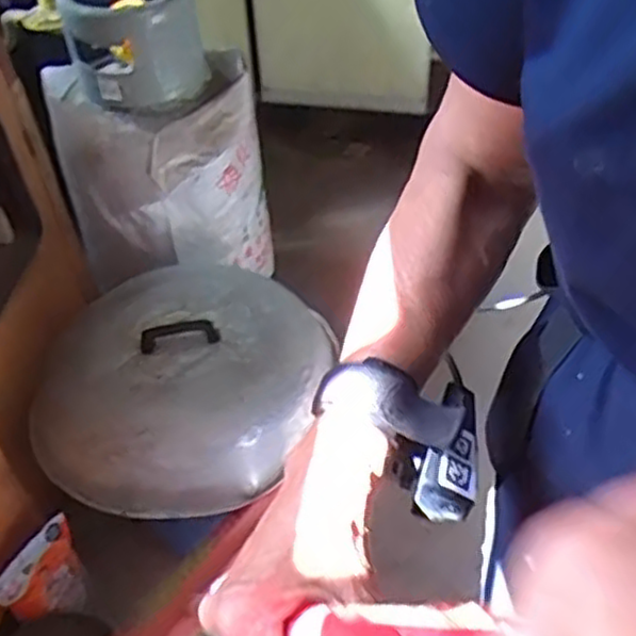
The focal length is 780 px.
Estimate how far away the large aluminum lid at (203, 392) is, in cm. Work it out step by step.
Edges: (47, 363), (334, 363)
Real span: about 38.8 cm
Span in the image = 334 - 47 = 287 px
Distance = focal length * real span / span in the image = 780 * 38.8 / 287 = 105.4 cm
